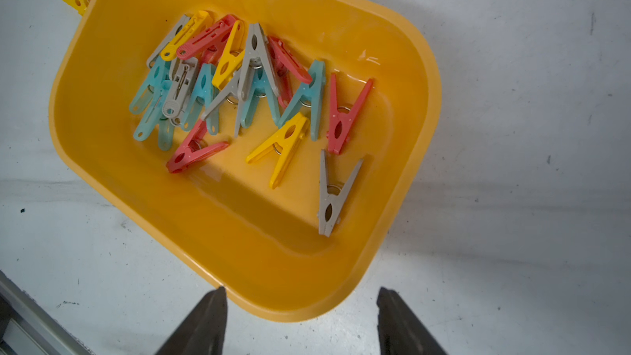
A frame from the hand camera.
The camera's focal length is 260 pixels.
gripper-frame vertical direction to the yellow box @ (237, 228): down
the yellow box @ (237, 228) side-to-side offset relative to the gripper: 5.2 cm to the left
